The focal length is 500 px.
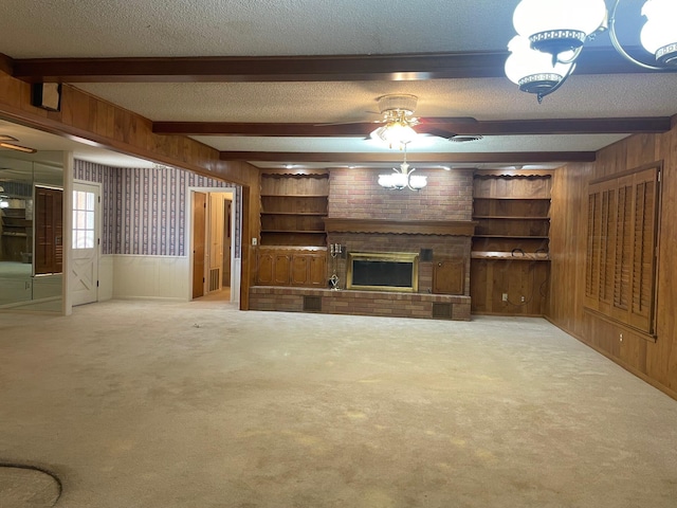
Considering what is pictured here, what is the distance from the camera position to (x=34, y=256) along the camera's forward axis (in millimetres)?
7855

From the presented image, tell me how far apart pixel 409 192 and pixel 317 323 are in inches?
106

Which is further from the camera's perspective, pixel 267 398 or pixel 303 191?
pixel 303 191

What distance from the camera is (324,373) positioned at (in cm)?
460

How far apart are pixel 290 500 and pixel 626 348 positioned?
4233 millimetres

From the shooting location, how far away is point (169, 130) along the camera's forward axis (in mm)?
5234

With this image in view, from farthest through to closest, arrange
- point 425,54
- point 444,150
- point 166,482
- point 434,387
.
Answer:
1. point 444,150
2. point 434,387
3. point 425,54
4. point 166,482

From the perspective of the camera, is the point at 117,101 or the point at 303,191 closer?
the point at 117,101

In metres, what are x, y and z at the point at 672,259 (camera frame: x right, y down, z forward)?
(2.95, 0.05, 4.40)

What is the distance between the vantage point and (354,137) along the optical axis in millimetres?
5047

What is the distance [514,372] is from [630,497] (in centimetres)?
230

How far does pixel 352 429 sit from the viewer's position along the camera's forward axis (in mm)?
3314

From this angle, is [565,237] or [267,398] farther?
[565,237]

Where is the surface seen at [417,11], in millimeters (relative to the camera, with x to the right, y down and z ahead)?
(387, -1193, 2447)

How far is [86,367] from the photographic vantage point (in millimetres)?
4598

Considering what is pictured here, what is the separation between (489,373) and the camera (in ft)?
15.6

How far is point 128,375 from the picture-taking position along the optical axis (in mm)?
4383

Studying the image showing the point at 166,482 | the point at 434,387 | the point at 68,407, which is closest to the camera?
the point at 166,482

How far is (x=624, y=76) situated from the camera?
3410 mm

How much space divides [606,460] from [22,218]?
8.35 meters

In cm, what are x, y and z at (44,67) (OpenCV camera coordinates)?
(-196, -125, 333)

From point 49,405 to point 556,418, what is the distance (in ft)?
12.0

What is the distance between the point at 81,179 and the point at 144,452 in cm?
676
